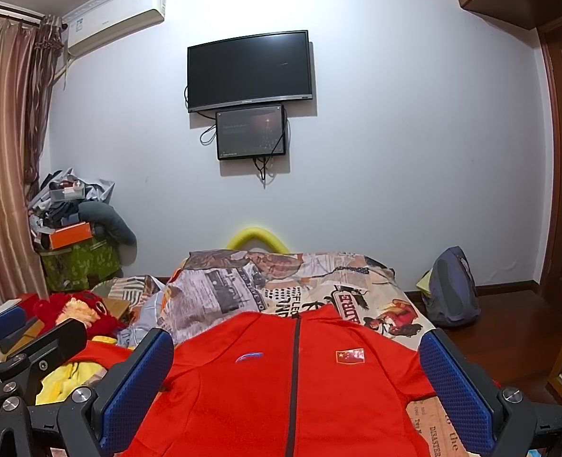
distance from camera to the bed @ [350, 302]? Relative to the camera, the bed @ [350, 302] sits at a depth of 78 cm.
